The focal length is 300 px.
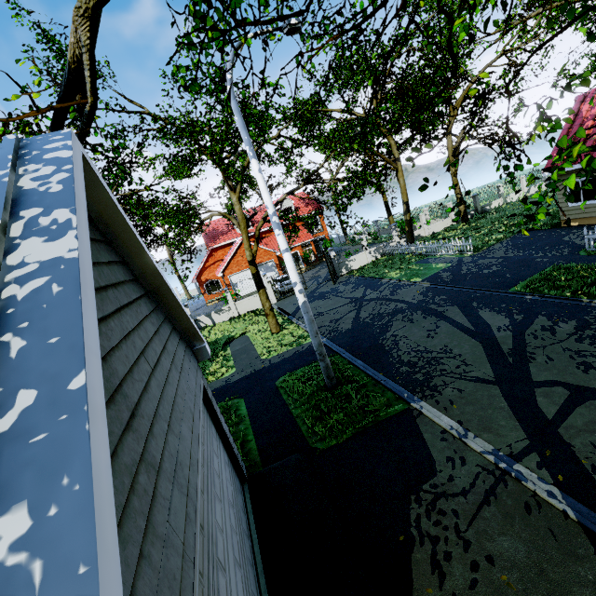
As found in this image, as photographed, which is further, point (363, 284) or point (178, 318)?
point (363, 284)

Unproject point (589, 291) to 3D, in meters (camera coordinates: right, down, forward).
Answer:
(9.80, -0.20, 10.00)

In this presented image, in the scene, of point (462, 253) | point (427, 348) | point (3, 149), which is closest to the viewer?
point (3, 149)

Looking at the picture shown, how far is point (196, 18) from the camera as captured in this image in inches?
148

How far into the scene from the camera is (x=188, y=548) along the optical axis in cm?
232

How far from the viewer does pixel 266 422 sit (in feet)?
29.2

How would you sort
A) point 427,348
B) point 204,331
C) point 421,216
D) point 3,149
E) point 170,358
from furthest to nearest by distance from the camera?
point 421,216
point 204,331
point 427,348
point 170,358
point 3,149

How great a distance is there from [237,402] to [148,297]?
7.22 m

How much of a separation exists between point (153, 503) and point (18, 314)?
60.9 inches

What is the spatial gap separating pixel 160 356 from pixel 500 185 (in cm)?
3676

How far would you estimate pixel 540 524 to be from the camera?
4375mm

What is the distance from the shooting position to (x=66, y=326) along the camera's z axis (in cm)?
149

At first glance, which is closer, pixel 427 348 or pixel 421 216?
pixel 427 348

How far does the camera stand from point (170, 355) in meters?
4.33

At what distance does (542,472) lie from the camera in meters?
5.09

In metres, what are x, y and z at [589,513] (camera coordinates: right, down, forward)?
(4.24, 3.14, 4.34)

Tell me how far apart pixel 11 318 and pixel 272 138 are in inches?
721

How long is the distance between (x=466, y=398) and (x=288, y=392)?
516 cm

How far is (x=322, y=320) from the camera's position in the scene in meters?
16.4

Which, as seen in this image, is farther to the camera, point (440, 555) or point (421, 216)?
point (421, 216)

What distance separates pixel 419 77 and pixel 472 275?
17484 millimetres

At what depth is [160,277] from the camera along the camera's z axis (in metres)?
4.49

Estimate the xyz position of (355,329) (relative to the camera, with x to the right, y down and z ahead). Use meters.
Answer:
(2.64, 1.44, 13.76)
